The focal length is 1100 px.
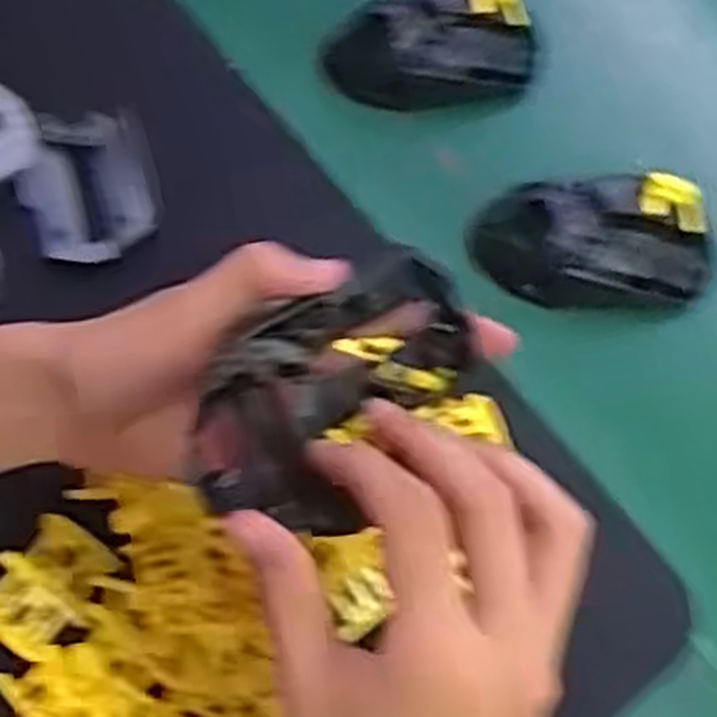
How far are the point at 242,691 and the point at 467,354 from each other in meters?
0.16

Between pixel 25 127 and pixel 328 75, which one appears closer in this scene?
pixel 25 127

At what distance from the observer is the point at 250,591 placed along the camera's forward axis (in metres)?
0.45

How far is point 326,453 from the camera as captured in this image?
0.37 meters

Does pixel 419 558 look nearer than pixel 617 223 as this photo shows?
Yes

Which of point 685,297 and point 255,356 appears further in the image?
point 685,297

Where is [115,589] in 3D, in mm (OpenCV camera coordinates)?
(-98, 92, 448)

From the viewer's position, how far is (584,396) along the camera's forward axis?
0.68 m

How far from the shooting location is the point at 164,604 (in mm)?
442

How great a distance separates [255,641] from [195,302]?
0.474 ft

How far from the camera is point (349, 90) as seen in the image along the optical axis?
580mm

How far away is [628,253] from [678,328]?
13.1 cm

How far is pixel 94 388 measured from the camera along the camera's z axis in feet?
1.30

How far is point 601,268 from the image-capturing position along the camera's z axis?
538mm

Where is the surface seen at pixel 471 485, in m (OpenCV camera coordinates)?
(0.034, 0.039, 0.352)

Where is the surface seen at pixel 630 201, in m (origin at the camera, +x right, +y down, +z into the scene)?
(0.134, -0.078, 0.554)

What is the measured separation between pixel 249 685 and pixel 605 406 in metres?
0.32

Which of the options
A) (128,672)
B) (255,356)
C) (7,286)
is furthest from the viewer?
(7,286)

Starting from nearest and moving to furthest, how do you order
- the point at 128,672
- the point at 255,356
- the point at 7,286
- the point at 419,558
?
the point at 419,558
the point at 255,356
the point at 128,672
the point at 7,286

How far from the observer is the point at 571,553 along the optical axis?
0.36 metres

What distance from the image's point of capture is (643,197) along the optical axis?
1.826 ft

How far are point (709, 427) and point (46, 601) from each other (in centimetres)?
40.4

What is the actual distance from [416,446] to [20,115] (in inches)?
11.21
